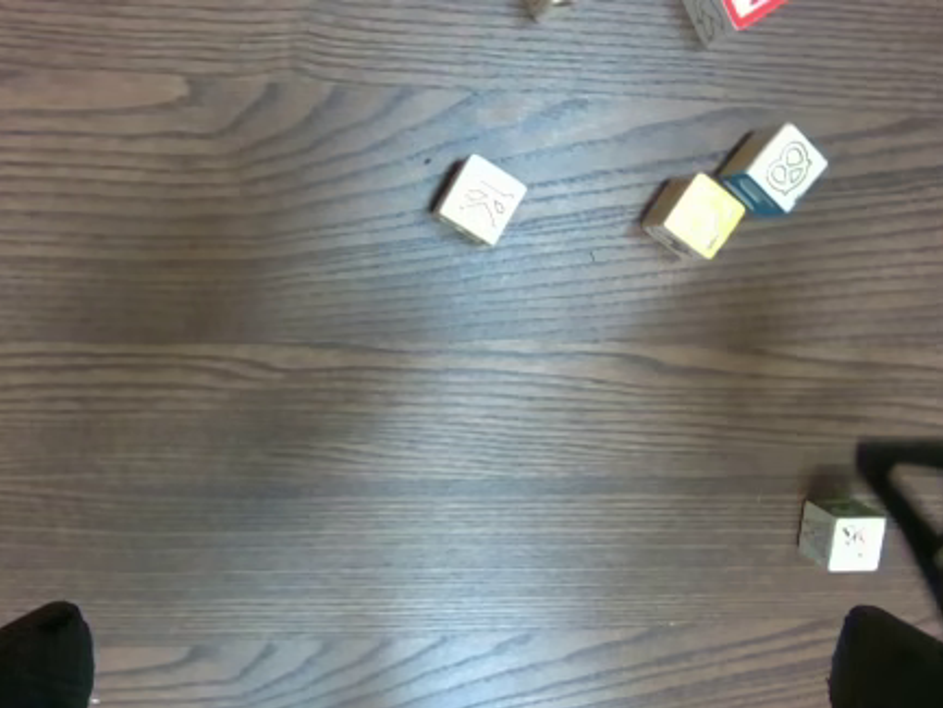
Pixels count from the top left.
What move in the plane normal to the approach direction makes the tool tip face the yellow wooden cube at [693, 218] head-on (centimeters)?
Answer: 11 centimetres to the right and 0 centimetres up to line up with the yellow wooden cube at [693, 218].
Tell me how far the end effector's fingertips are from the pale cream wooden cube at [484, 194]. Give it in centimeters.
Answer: The pale cream wooden cube at [484, 194] is 25 centimetres away.
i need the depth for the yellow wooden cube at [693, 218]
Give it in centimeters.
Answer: Estimated at 33 centimetres.
